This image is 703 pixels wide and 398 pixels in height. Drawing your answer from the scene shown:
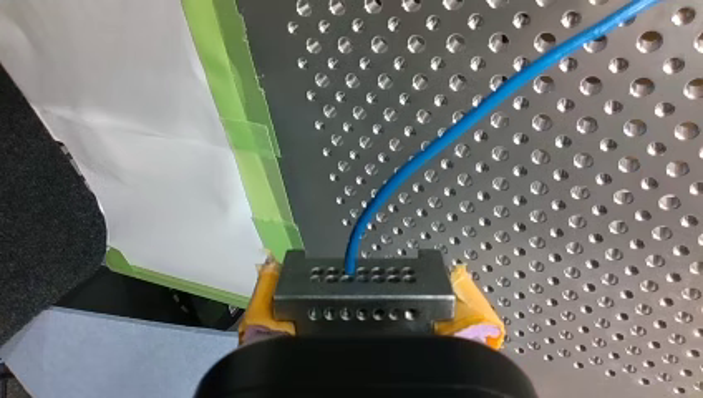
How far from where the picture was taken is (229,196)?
40.3 centimetres

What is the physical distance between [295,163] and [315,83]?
69mm

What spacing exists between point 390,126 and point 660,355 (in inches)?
8.58

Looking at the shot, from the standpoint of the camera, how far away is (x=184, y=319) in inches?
39.98

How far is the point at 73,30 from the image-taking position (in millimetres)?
370

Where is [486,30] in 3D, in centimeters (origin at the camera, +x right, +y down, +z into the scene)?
(6.0, -8.3, 22.8)

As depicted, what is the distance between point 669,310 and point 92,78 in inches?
17.25

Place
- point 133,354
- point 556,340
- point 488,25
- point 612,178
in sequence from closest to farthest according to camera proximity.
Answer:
point 488,25, point 612,178, point 556,340, point 133,354

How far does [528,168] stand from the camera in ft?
0.866

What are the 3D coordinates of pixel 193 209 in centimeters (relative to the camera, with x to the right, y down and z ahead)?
(-14.4, -0.3, 44.8)

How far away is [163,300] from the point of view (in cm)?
95.7

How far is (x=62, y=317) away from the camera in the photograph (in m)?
0.584

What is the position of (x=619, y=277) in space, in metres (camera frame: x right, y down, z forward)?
(0.150, 0.037, 0.284)

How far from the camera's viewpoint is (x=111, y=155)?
0.474 m

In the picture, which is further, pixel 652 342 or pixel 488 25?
pixel 652 342

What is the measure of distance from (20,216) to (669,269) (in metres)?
0.572

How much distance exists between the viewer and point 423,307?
0.107 meters

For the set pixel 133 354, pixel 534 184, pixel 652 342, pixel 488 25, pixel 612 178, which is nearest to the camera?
pixel 488 25

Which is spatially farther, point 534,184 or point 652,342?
point 652,342

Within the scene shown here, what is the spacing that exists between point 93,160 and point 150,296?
475 millimetres

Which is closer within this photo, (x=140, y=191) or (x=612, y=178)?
(x=612, y=178)

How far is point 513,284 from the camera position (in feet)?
1.065

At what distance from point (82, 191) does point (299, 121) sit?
36.8 cm
